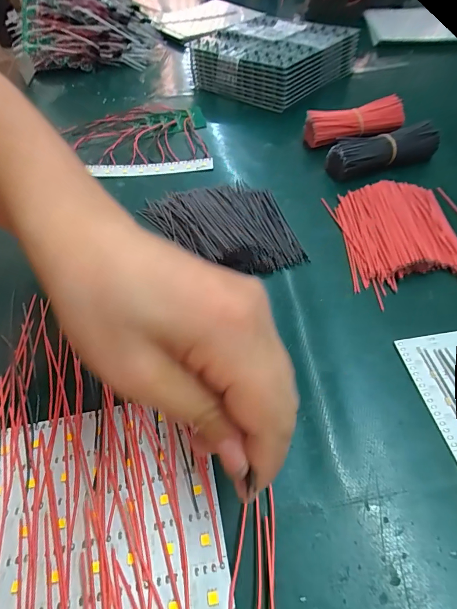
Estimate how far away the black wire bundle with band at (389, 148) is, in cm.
38.3
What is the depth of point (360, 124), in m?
0.404
